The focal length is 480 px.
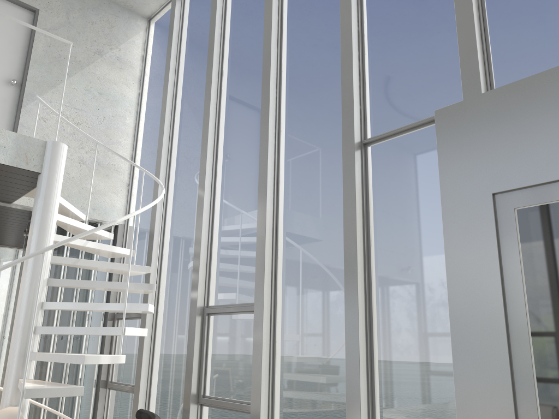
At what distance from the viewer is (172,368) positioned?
469 centimetres

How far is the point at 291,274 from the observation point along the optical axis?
3752 millimetres

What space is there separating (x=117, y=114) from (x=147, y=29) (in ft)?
4.72

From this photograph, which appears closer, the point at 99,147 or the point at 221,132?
the point at 221,132

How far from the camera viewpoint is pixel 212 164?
482 cm

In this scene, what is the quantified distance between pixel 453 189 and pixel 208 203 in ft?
8.41

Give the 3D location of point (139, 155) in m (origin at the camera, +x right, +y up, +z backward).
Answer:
(-1.80, 0.70, -6.21)

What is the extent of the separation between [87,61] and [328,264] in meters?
4.41

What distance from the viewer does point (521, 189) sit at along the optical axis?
251 cm

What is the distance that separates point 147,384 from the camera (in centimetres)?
489

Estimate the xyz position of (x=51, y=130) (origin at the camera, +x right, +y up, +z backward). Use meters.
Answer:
(-2.65, 0.92, -5.61)

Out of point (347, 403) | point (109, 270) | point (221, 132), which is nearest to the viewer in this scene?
point (347, 403)

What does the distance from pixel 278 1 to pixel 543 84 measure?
279cm

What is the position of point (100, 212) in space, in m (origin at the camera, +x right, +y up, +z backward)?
(-2.16, -0.04, -5.84)

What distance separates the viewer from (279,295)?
3.81 meters

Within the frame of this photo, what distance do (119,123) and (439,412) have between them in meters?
5.13

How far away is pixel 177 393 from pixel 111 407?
137 cm

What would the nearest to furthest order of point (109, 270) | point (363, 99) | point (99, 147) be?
point (363, 99), point (109, 270), point (99, 147)

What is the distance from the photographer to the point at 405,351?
291 cm

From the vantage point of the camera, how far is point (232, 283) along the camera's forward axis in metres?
4.27

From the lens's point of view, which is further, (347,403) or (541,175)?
(347,403)

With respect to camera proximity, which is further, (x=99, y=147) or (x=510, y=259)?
(x=99, y=147)

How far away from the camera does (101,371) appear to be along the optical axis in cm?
552
